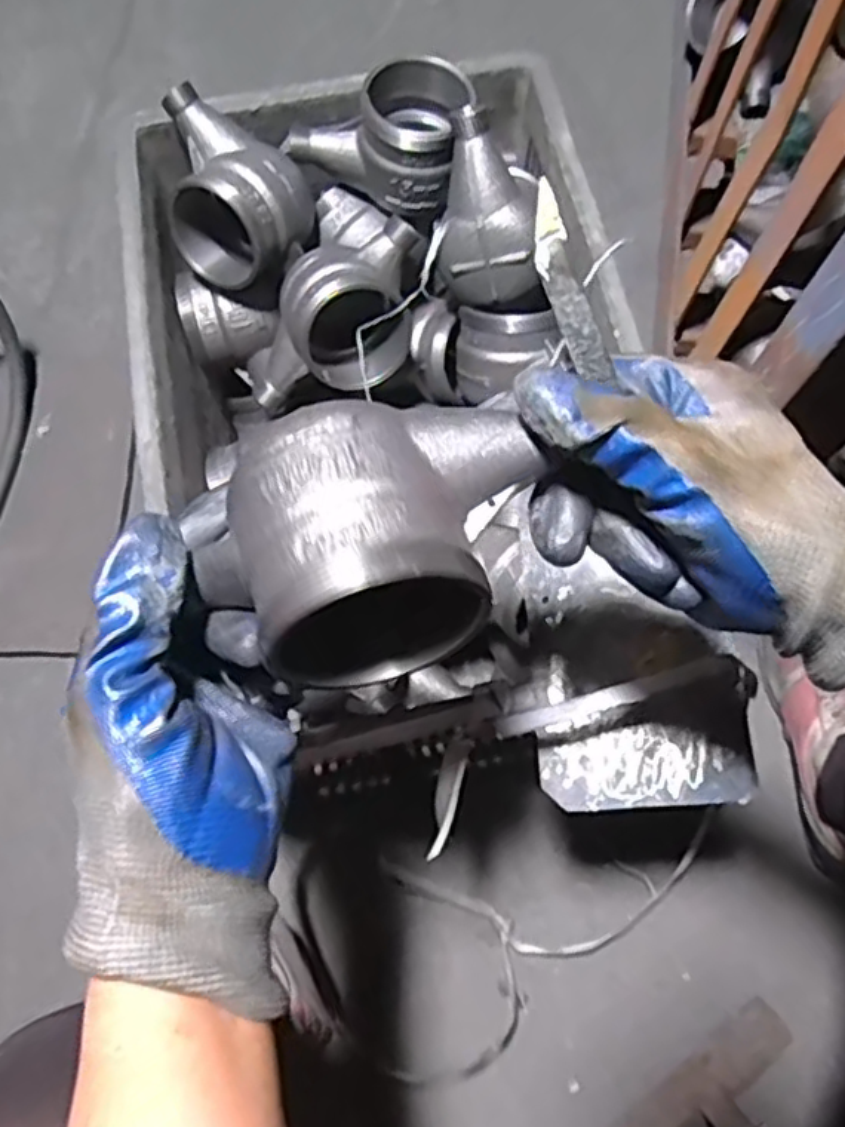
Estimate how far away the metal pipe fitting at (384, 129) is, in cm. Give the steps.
Opposite edges: (289, 131), (439, 213)
Actual size ≈ 12.1 cm
Apparent size = √((439 - 289)² + (213 - 131)²) = 171 px
Focal length ≈ 850 px
Distance = focal length · actual size / apparent size = 850 · 12.1 / 171 = 60.1 cm
